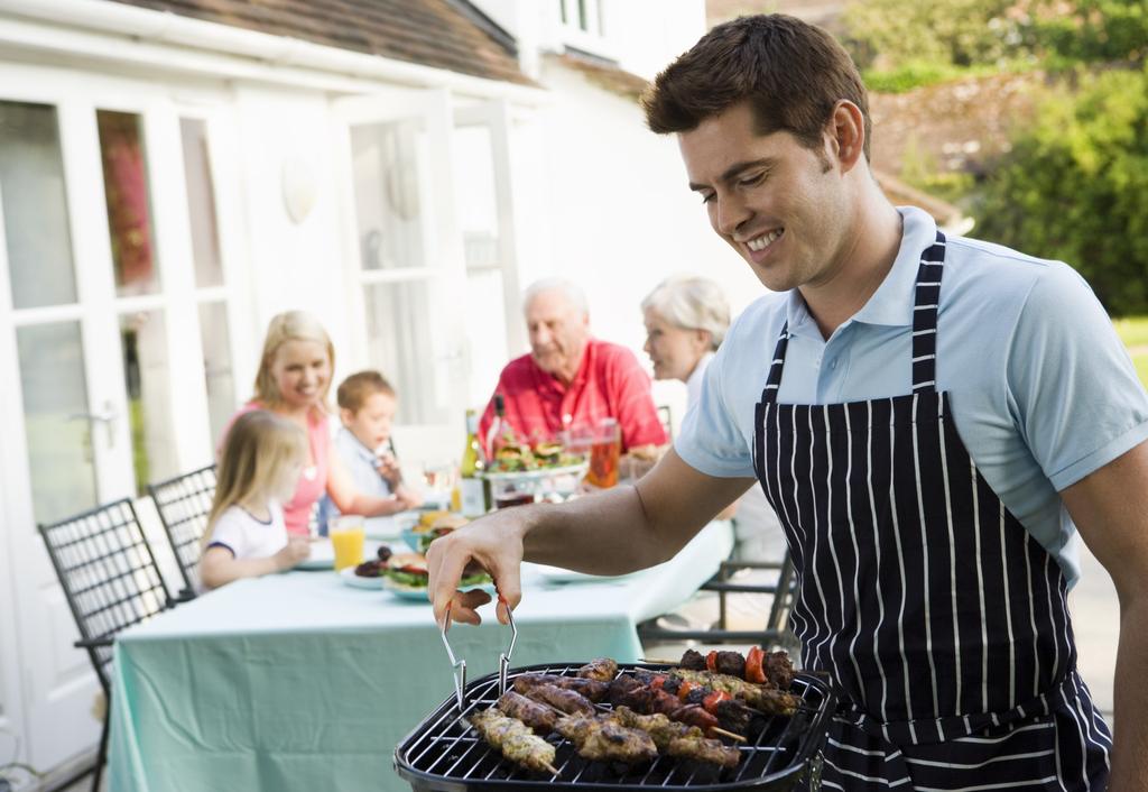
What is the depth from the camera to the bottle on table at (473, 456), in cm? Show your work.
Edge pixels: (471, 410), (476, 515)
True size across the view: about 32.3 cm
Apparent size = sqrt((476 - 471)^2 + (515 - 410)^2) = 105 px
Focal length: about 1360 px
Depth = focal length * true size / apparent size = 1360 * 32.3 / 105 = 418.4 cm
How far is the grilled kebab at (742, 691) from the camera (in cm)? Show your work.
Edge pixels: (667, 672), (798, 708)
True size across the view: about 16.3 cm
Apparent size = sqrt((798 - 667)^2 + (708 - 672)^2) = 136 px
Depth = focal length * true size / apparent size = 1360 * 16.3 / 136 = 163.0 cm
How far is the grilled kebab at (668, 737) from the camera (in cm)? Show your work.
Edge pixels: (611, 715), (738, 761)
True size across the view: about 15.3 cm
Apparent size = sqrt((738 - 611)^2 + (761 - 715)^2) = 135 px
Depth = focal length * true size / apparent size = 1360 * 15.3 / 135 = 154.1 cm
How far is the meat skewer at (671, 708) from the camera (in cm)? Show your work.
Edge pixels: (608, 693), (746, 731)
True size across the view: about 17.7 cm
Apparent size = sqrt((746 - 608)^2 + (731 - 693)^2) = 143 px
Depth = focal length * true size / apparent size = 1360 * 17.7 / 143 = 168.3 cm
